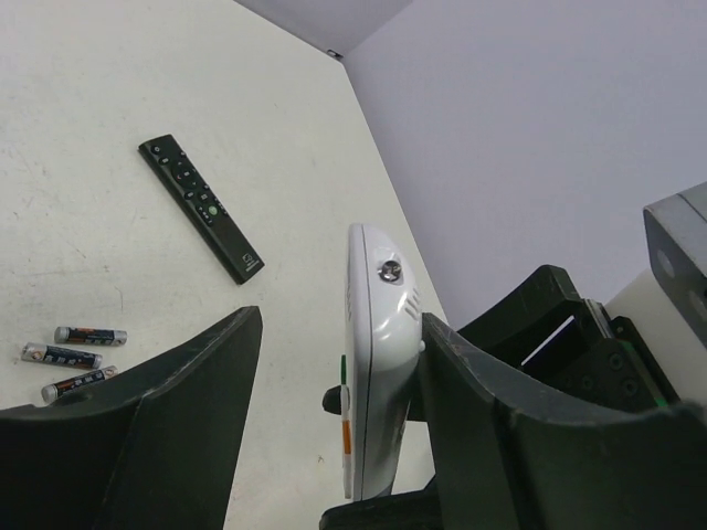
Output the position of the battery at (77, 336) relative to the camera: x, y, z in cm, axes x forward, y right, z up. (27.5, -17.5, -4.2)
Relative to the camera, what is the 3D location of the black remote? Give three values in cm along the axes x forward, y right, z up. (38.2, -16.6, 10.2)
